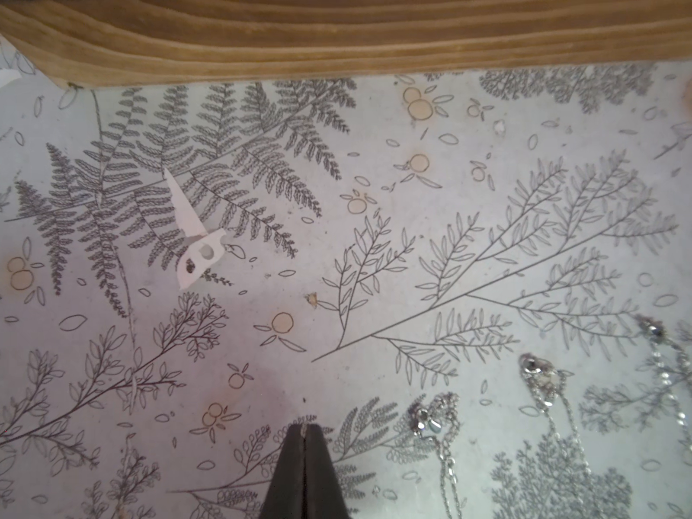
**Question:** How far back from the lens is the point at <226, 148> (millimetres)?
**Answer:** 122 mm

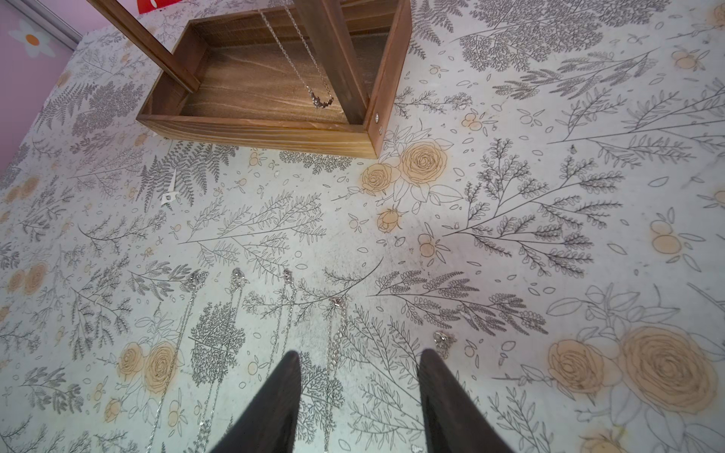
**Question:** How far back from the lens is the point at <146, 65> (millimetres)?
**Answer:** 389 mm

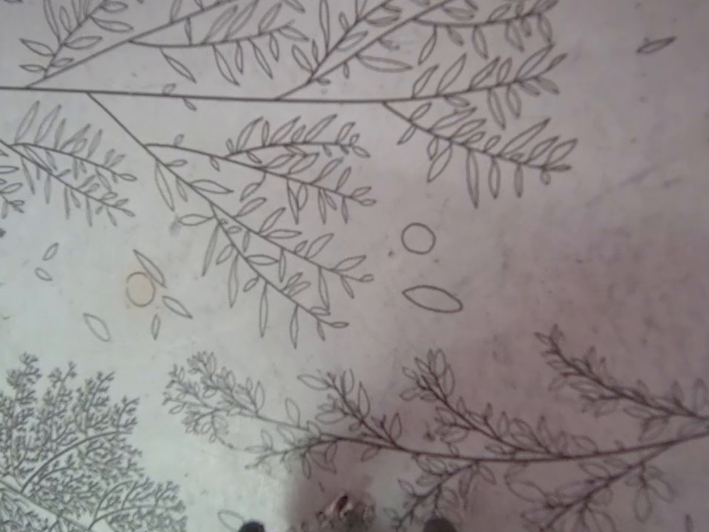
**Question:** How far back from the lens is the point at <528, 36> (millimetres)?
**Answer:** 88 mm

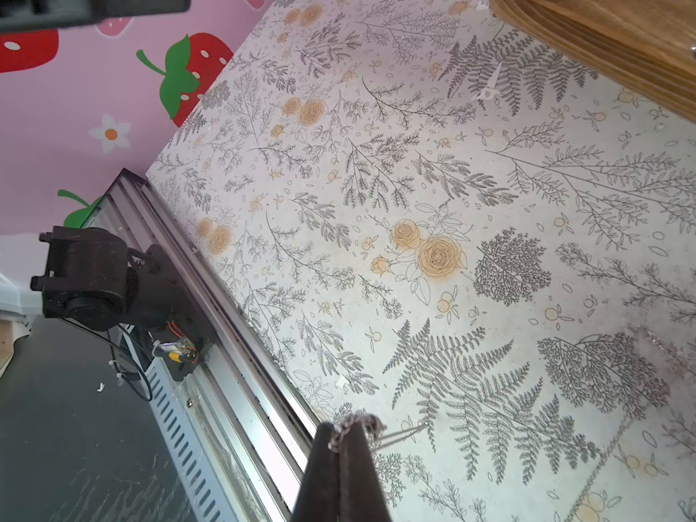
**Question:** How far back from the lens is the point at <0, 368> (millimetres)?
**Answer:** 544 mm

